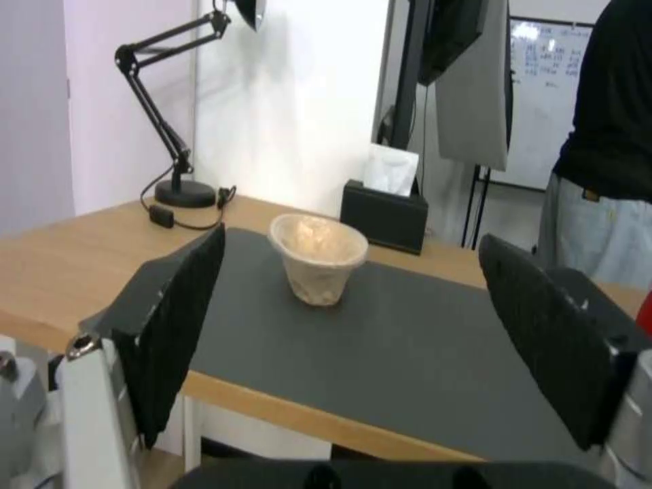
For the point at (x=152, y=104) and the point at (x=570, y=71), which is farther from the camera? point at (x=570, y=71)
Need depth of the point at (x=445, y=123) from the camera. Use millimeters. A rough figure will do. 2060
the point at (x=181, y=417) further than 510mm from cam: Yes.
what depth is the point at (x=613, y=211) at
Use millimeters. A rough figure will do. 1134
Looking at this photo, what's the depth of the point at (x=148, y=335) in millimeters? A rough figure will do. 81
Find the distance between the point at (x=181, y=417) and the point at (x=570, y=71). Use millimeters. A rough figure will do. 2970
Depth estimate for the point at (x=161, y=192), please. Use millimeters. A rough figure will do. 794
